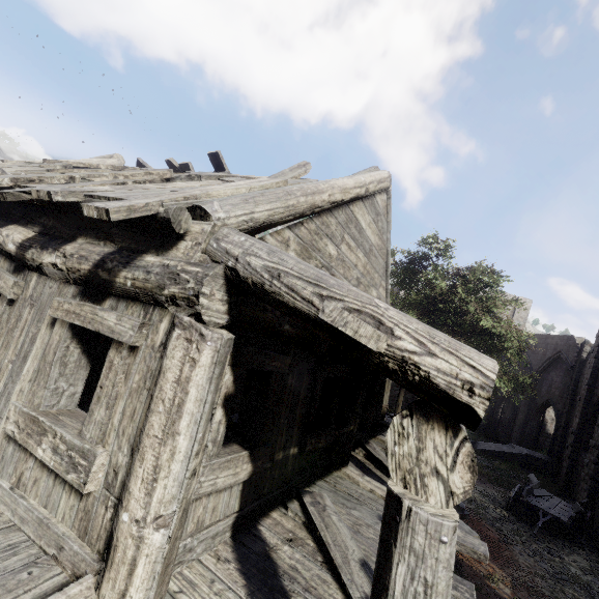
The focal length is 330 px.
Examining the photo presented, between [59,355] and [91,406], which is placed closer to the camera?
[91,406]

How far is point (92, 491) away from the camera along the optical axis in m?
2.80

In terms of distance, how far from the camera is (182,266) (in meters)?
2.93

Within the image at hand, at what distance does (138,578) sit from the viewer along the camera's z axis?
2.32m

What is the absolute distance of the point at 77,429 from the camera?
3.08 metres

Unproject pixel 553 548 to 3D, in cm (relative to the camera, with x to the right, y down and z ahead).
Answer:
(847, 829, 1059)

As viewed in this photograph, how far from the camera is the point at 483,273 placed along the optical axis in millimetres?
17991

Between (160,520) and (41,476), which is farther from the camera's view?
(41,476)

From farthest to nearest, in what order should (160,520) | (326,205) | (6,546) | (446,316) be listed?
(446,316) > (326,205) > (6,546) > (160,520)

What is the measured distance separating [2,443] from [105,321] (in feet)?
5.93

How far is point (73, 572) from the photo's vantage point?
2583 millimetres

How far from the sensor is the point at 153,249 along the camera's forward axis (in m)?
3.23

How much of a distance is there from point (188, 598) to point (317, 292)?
2.84 meters

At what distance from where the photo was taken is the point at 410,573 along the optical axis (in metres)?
1.72

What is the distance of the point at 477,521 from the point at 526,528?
2.36 m

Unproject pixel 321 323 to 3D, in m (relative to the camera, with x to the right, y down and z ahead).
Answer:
(0.16, 0.17, 2.33)

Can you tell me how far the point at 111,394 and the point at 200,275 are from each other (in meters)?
1.31

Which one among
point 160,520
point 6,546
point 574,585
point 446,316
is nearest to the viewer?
point 160,520

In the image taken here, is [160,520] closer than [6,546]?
Yes

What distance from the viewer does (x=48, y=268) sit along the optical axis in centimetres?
382

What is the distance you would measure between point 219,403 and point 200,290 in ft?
4.05

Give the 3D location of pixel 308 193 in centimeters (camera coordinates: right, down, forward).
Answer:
(12, -139, 441)

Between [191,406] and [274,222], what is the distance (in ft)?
7.39
